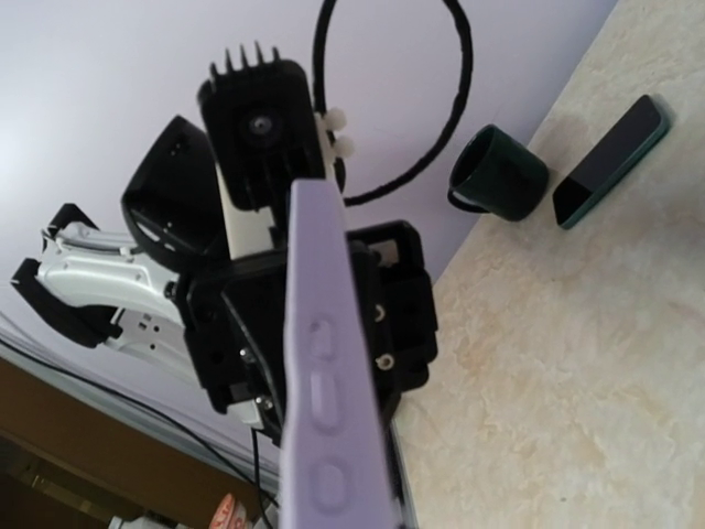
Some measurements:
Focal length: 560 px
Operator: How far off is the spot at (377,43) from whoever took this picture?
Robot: 0.731 meters.
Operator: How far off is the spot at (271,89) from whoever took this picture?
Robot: 0.171 meters.
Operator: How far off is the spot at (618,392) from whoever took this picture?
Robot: 0.363 meters.
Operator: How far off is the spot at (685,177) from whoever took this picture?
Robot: 0.402 meters.
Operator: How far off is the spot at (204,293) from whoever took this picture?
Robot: 0.204 meters.
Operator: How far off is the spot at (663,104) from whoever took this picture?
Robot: 0.475 meters.
